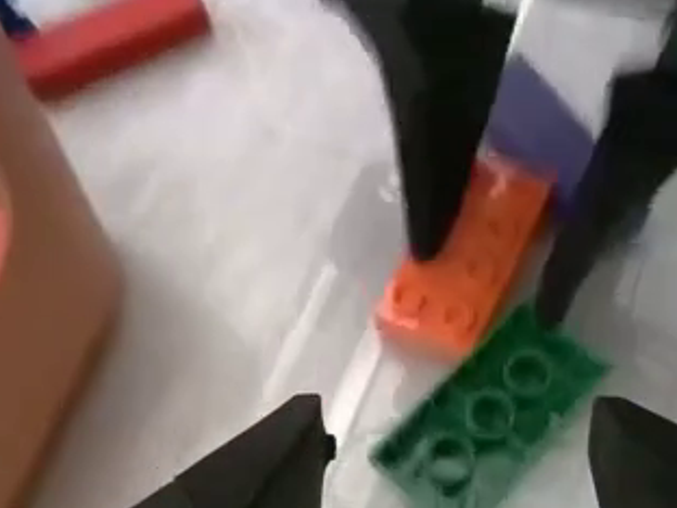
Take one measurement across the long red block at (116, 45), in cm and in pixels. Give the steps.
Physical size ≈ 2.8 cm
Edge pixels: (99, 4), (126, 68)
Size in pixels = √((126 − 99)² + (68 − 4)²) = 69 px
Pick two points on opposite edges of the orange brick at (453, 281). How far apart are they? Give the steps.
Physical size ≈ 6.8 cm
Edge pixels: (410, 346), (528, 169)
Size in pixels = √((528 − 410)² + (346 − 169)²) = 213 px
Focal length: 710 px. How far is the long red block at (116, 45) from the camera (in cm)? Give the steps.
Distance from the camera = focal length × physical size ÷ size in pixels = 710 × 2.8 ÷ 69 = 28.8 cm
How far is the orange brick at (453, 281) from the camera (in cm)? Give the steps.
Distance from the camera = focal length × physical size ÷ size in pixels = 710 × 6.8 ÷ 213 = 22.7 cm
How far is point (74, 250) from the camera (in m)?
0.19
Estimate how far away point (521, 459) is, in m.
0.20
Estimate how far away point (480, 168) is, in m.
0.22
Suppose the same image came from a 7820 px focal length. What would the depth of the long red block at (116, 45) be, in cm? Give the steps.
Distance from the camera = focal length × physical size ÷ size in pixels = 7820 × 2.8 ÷ 69 = 317.3 cm
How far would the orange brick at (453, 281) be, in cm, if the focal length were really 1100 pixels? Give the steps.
Distance from the camera = focal length × physical size ÷ size in pixels = 1100 × 6.8 ÷ 213 = 35.1 cm
